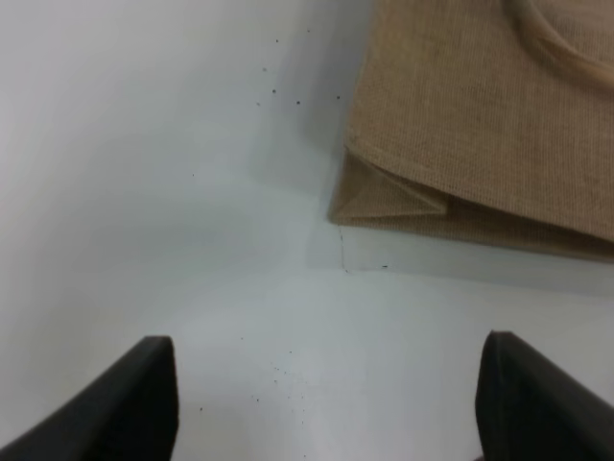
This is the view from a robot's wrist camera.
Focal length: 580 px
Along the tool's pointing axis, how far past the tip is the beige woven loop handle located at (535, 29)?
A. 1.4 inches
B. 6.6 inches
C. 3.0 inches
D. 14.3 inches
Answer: D
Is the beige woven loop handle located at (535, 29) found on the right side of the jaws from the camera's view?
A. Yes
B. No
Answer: A
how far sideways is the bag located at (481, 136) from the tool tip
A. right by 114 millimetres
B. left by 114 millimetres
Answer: A
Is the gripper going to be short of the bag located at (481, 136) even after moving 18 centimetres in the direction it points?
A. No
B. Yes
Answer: B
